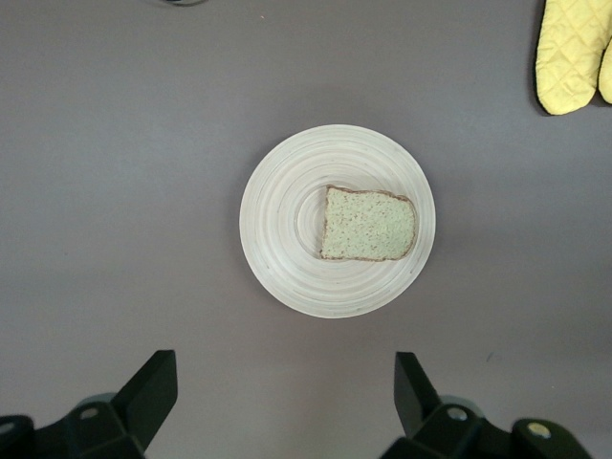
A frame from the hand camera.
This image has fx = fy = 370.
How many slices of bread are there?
One
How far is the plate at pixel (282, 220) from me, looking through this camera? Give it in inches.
23.2 inches
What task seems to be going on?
A robot seems to be handling a slice of bread on a plate.
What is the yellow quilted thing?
An oven mitt
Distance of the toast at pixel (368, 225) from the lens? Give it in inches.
22.8 inches
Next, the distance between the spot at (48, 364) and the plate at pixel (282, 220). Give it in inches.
19.0 inches
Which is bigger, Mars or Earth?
Earth
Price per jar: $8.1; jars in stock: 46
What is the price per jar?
$8.1
